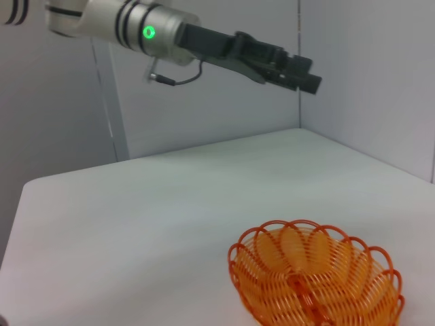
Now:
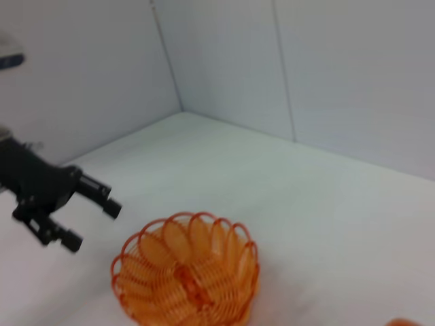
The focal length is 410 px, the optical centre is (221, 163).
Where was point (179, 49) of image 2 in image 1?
[317, 65]
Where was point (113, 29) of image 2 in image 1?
[258, 33]
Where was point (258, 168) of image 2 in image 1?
[386, 200]
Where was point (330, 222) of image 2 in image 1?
out of view
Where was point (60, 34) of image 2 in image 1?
[209, 28]
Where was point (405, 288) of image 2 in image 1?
out of view
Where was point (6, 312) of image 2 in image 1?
[109, 269]
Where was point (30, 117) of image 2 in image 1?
[162, 99]
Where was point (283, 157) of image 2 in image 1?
[417, 195]
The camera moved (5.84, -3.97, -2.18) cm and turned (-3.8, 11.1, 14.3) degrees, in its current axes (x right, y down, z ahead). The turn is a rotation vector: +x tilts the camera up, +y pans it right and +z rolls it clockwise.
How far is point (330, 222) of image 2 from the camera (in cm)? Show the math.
In image 1: out of view, so can't triangulate
Depth by eye ≈ 46.7 cm
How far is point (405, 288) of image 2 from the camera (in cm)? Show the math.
In image 1: out of view, so can't triangulate
Depth by eye ≈ 36.0 cm
